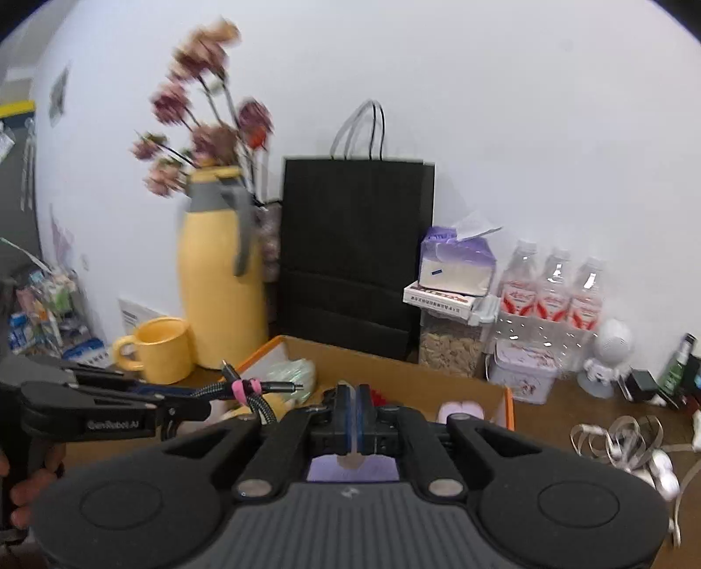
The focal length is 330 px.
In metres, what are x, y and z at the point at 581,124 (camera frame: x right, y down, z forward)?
(0.370, -0.307, 0.360)

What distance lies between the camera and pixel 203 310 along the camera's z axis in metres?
0.447

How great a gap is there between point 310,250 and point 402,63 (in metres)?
0.379

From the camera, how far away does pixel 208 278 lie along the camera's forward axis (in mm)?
428

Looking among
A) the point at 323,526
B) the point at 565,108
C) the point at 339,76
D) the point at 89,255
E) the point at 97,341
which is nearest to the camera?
the point at 323,526

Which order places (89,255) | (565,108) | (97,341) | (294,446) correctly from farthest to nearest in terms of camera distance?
(97,341) → (89,255) → (565,108) → (294,446)

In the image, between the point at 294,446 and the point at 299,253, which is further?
the point at 299,253

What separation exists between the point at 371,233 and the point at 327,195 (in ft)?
0.313

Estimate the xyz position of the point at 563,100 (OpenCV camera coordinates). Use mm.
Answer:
(342, -346, 357)

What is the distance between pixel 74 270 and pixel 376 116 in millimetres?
1734

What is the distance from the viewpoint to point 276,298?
1.979 ft

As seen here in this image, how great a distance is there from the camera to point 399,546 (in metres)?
0.041

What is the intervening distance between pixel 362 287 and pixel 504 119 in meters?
0.371

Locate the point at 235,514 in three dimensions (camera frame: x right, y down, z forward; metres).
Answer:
(-0.021, 0.035, 0.047)

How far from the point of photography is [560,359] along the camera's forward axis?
47.9 cm

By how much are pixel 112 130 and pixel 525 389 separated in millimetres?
1422

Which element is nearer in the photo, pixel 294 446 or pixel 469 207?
pixel 294 446

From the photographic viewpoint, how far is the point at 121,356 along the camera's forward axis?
0.432 metres

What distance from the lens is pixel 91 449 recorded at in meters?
0.297

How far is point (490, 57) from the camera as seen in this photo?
0.376 m

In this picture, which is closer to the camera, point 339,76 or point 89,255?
point 339,76

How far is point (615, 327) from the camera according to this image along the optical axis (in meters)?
0.416

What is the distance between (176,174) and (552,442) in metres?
0.736
